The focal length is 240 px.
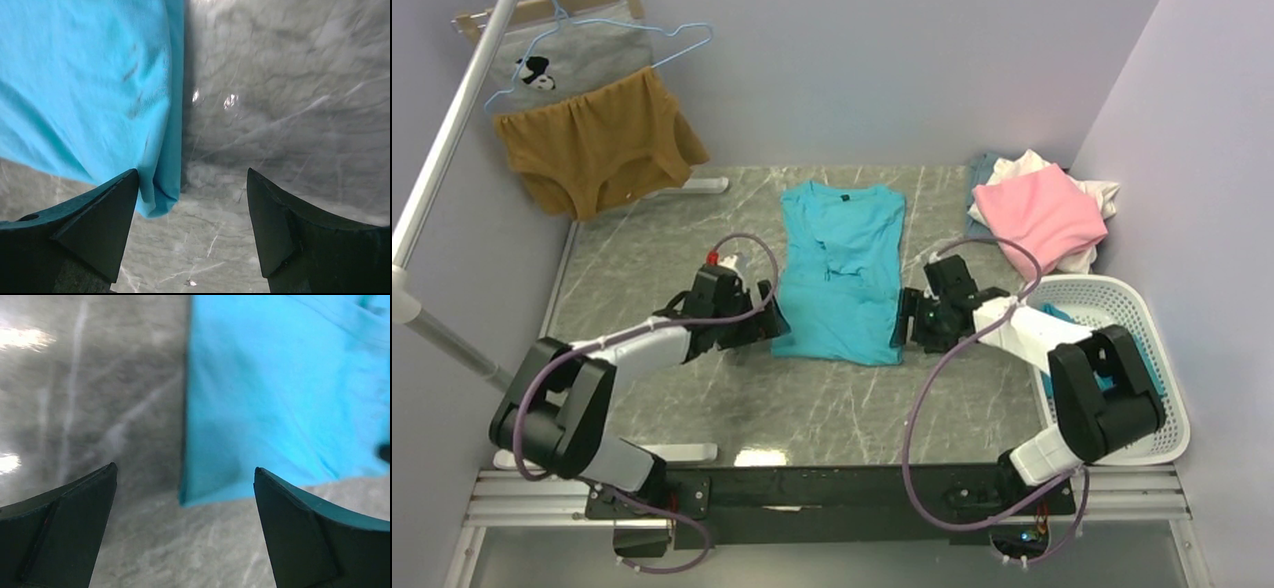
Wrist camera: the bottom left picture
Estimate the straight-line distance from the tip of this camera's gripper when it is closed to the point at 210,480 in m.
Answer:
0.035

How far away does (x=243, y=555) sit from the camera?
0.240 meters

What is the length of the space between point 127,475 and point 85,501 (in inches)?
2.05

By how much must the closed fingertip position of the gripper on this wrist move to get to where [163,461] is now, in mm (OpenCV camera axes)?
(-16, -4, 20)

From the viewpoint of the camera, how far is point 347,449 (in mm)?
247

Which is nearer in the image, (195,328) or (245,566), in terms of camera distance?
(195,328)

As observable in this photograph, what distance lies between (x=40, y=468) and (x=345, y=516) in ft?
0.485

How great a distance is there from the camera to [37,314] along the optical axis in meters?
0.115

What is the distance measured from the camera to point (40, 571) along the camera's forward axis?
78 millimetres

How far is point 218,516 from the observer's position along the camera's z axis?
0.686 feet

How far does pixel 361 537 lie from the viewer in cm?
5.3

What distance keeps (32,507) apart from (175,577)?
160mm

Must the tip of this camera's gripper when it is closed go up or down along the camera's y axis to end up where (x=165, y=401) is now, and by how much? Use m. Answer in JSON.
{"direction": "up", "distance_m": 0.045}

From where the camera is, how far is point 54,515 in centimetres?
8.4

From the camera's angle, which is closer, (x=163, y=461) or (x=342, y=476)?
(x=163, y=461)

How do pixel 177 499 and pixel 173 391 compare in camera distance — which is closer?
pixel 173 391

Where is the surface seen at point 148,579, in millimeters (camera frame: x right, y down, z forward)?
(-37, 110, 192)

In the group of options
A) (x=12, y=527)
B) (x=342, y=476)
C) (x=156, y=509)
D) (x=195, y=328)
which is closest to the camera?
(x=12, y=527)

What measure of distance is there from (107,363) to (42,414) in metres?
0.045

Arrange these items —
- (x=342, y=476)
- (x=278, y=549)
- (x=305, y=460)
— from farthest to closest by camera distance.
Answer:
(x=342, y=476) > (x=305, y=460) > (x=278, y=549)

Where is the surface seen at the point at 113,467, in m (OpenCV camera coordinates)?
(-0.049, 0.015, 0.146)

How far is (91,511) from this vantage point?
114mm

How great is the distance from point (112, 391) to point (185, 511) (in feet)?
0.347

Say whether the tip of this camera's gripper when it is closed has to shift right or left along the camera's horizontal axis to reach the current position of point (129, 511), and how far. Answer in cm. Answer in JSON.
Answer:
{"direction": "left", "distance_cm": 4.0}

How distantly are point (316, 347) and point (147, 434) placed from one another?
168mm

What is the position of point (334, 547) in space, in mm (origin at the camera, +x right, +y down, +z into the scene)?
(38, 28, 64)

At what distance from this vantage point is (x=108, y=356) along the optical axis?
0.135m
